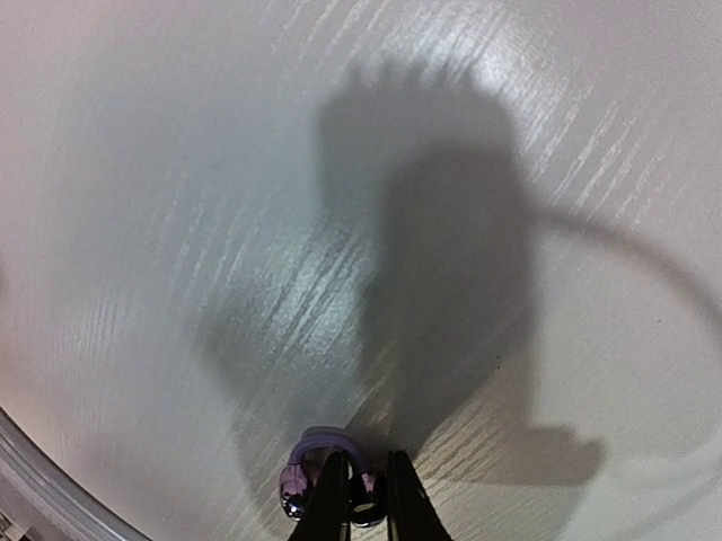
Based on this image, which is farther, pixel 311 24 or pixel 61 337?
pixel 61 337

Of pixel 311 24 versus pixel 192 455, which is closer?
pixel 311 24

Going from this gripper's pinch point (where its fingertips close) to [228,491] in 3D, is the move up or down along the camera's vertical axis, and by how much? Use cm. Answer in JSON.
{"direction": "down", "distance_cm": 2.9}

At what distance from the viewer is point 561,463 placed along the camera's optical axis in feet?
0.29

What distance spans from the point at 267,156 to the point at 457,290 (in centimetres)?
4.7

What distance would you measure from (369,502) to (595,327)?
7.0cm

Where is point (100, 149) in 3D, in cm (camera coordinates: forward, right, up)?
(8.1, -6.8, 3.1)

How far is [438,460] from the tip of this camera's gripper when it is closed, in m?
0.02

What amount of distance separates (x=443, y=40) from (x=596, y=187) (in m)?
0.04

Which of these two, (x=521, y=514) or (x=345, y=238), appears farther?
(x=521, y=514)

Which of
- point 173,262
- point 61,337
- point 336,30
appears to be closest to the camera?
point 336,30

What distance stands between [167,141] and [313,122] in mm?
36

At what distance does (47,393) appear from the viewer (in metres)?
0.13

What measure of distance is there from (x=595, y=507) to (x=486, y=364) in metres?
0.08

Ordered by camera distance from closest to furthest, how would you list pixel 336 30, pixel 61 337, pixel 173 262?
pixel 336 30 < pixel 173 262 < pixel 61 337

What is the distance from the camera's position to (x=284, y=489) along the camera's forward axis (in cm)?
9.2

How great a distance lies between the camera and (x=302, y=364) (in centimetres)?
9.0

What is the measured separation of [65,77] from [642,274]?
0.15 metres

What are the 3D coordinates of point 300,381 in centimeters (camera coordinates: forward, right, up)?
(9.3, -1.5, -2.8)

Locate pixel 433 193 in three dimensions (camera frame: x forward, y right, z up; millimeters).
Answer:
(71, 13, 14)

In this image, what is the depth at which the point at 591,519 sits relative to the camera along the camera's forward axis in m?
0.10

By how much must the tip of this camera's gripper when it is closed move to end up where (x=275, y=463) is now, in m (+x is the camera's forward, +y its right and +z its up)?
(0.014, -0.028, -0.008)

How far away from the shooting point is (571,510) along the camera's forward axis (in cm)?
9.5

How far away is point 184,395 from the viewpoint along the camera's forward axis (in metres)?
0.10

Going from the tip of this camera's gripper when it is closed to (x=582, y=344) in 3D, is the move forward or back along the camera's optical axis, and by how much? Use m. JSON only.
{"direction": "back", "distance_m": 0.018}

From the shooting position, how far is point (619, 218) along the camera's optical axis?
65mm

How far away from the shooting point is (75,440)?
0.14 meters
